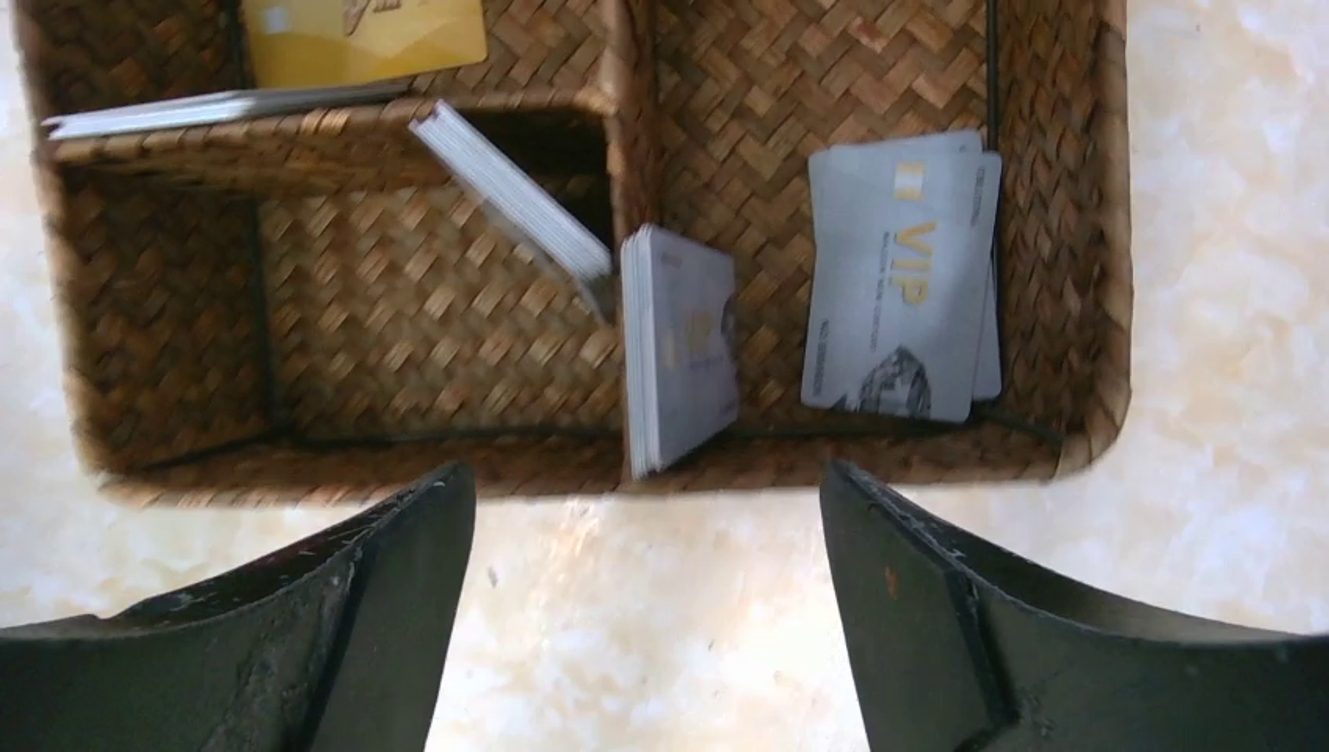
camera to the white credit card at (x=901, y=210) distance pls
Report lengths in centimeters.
About 21.4 cm.
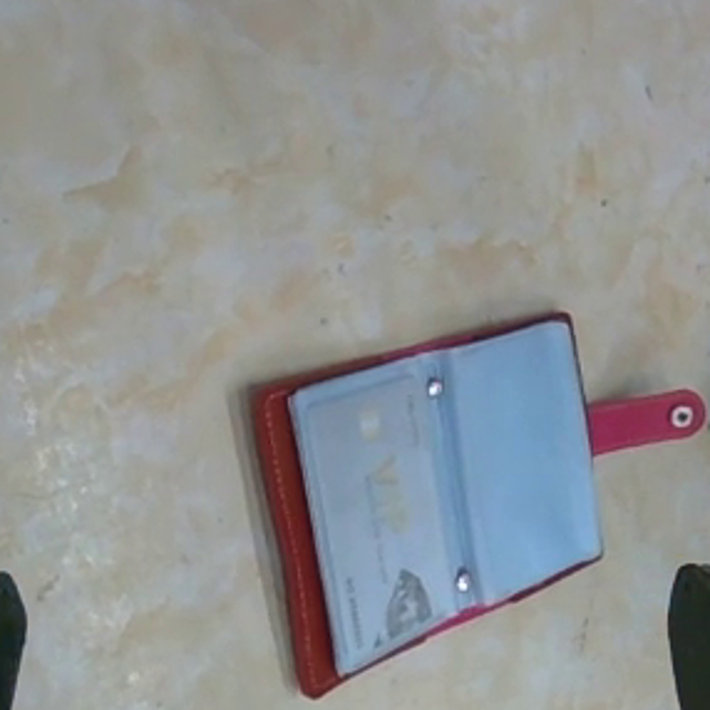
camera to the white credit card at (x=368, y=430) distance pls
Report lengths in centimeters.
About 36.0 cm.
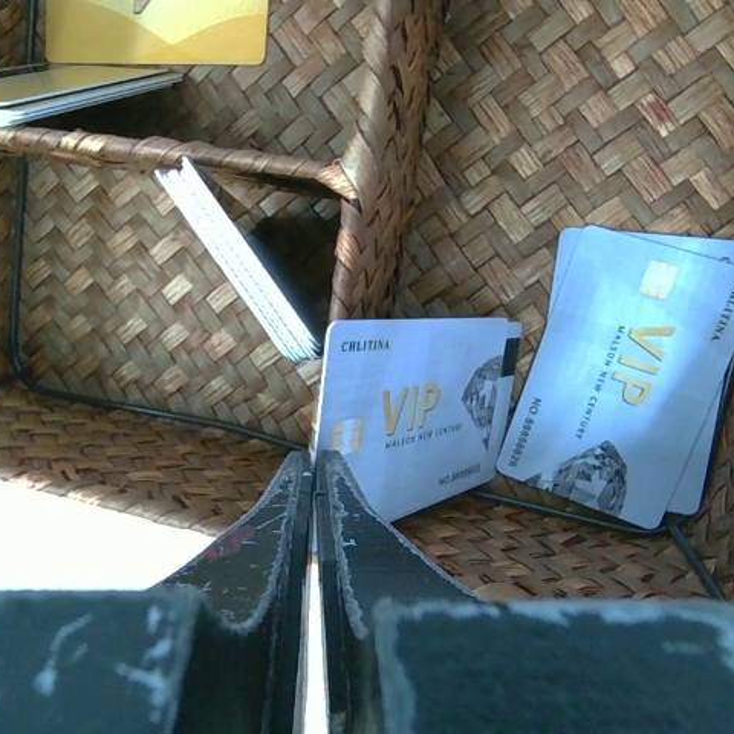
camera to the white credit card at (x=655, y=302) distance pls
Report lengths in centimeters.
About 20.7 cm.
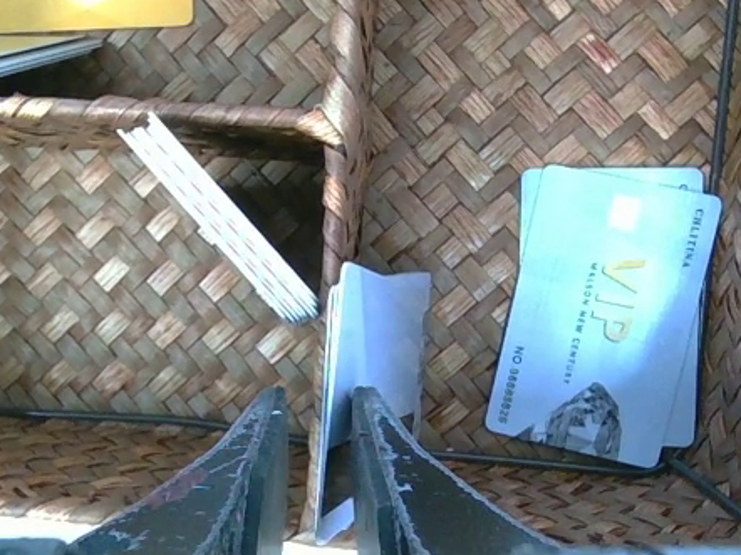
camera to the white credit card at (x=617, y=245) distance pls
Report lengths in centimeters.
About 22.1 cm.
